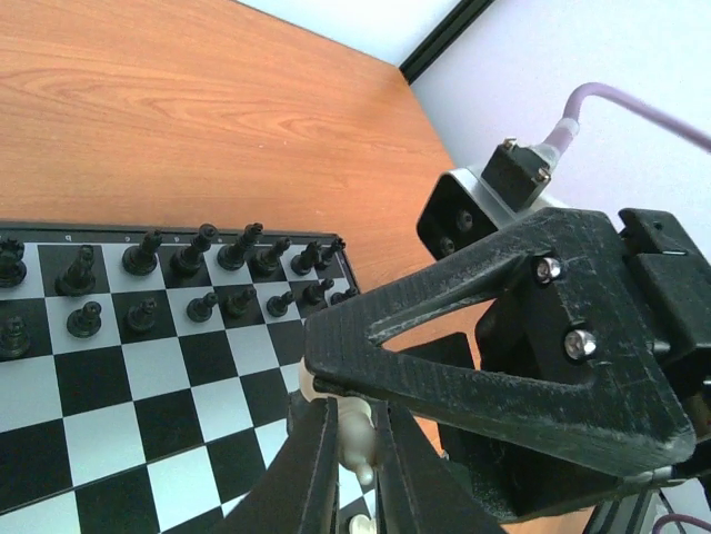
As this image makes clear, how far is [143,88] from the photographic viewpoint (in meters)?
0.36

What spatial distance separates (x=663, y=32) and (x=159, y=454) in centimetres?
74.7

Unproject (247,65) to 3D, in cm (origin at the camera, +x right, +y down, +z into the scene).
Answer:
(-11.5, -22.3, 47.5)

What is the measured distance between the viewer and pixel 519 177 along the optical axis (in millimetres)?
161

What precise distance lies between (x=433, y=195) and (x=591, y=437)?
0.12m

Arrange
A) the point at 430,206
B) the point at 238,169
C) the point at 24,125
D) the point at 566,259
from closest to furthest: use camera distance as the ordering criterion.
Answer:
the point at 566,259 < the point at 430,206 < the point at 24,125 < the point at 238,169

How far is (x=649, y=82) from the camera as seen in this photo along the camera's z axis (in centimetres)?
58.9

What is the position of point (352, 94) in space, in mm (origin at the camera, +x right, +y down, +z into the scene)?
(1, -243, 606)

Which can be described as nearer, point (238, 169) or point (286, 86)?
point (238, 169)

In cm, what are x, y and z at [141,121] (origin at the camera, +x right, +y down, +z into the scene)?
(-16.7, -11.6, 34.2)

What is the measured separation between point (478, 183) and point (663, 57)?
1.972 feet

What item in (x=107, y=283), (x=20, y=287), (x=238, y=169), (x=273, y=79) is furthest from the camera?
(x=273, y=79)

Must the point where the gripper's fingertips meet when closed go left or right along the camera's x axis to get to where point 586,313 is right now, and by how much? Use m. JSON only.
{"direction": "right", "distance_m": 0.054}

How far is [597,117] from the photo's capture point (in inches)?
24.94

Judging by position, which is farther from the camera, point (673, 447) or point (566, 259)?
point (566, 259)

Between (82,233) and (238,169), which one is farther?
(238,169)

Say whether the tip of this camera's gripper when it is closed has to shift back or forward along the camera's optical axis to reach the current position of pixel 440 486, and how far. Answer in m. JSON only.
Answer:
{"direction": "back", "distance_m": 0.036}

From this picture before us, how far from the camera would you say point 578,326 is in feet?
0.33

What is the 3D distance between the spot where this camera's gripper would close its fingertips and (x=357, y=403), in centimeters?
0.5

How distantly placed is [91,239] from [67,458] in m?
0.12

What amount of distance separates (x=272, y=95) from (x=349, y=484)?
0.39 metres

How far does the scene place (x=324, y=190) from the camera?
17.88 inches

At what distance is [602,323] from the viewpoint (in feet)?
0.33

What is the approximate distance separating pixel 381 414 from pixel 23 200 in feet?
0.89

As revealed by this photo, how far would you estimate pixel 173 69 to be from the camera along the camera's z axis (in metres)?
0.40

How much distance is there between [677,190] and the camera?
57.9 centimetres

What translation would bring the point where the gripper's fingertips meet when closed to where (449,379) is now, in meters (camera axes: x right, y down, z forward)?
(0.020, -0.010, 0.000)
